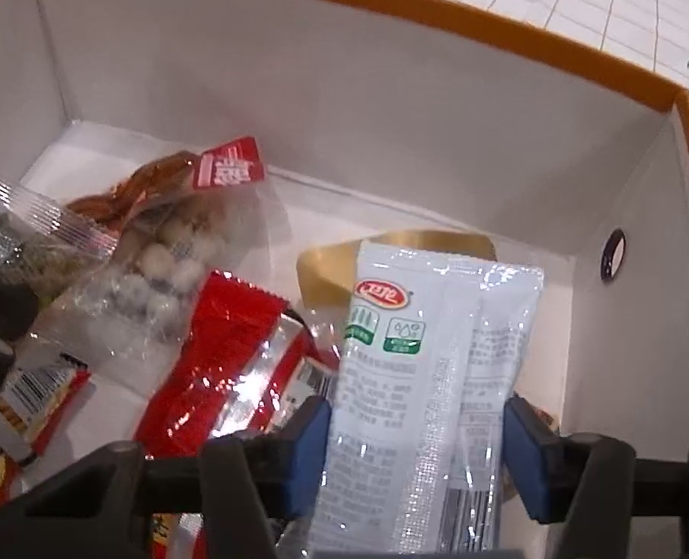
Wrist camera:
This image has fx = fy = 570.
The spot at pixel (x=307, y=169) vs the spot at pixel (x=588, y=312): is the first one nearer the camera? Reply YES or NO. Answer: NO
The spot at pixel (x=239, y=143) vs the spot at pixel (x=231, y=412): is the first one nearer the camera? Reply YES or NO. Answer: NO
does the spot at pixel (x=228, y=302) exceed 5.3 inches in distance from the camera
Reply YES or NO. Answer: YES
